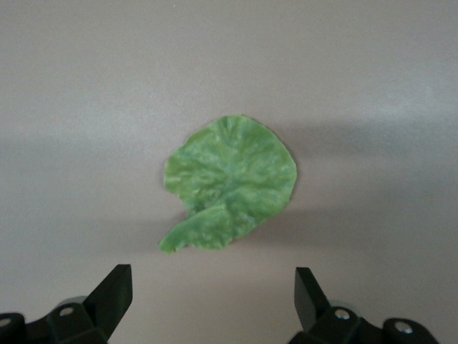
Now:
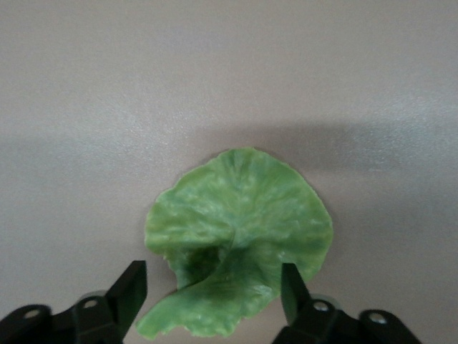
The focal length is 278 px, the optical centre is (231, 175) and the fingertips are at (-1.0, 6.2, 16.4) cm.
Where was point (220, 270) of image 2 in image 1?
[217, 202]
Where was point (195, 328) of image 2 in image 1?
[200, 244]
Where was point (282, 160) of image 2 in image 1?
[261, 123]
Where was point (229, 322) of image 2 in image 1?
[224, 239]
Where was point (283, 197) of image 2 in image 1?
[262, 150]
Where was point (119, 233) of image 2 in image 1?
[145, 177]
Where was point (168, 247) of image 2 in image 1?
[180, 187]
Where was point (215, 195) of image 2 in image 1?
[213, 149]
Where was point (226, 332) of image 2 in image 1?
[222, 247]
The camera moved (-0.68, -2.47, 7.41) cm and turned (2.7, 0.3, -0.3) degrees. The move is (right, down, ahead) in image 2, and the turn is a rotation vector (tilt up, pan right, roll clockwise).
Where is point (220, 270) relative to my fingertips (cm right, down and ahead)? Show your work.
Match in image 1: (217, 202)
Lens distortion: small
With the camera's turn undone = (217, 202) rotated by (-2.7, -0.3, 0.3) degrees = (215, 215)
Parallax in y = 215 - 270 = -55 px
Pixels from centre = 215 - 175 = 40 px
Depth = (focal length × move down - pixels from centre × move ahead) / parallax = (278 × (-2.47) - 40 × 7.41) / (-55) = (-686.66 - 296.4) / (-55) = -983.06 / (-55) = 17.9 cm
Right of the camera = (x - centre x) × depth / focal length = (220 - 231) × 17.9 / 278 = -0.7 cm
Down from the camera = (y - centre y) × depth / focal length = (270 - 175) × 17.9 / 278 = 6.1 cm
Offset = (right, down, depth) - fingertips = (-0.7, 6.1, 17.9) - (-1.0, 6.2, 16.4) = (0.3, -0.1, 1.5) cm
Is that point where the fingertips would close? maybe
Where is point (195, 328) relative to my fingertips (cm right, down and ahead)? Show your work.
Match in image 1: (200, 244)
Lens distortion: small
With the camera's turn undone = (200, 244) rotated by (-2.7, -0.3, 0.3) degrees = (198, 258)
Parallax in y = 258 - 328 = -70 px
Pixels from centre = 258 - 175 = 83 px
Depth = (focal length × move down - pixels from centre × move ahead) / parallax = (278 × (-2.47) - 83 × 7.41) / (-70) = (-686.66 - 615.03) / (-70) = -1301.69 / (-70) = 18.6 cm
Right of the camera ≈ -2.4 cm
Down from the camera ≈ 10.4 cm
Offset = (right, down, depth) - fingertips = (-2.4, 10.4, 18.6) - (-1.0, 6.2, 16.4) = (-1.4, 4.2, 2.2) cm
Is that point where the fingertips would close? no
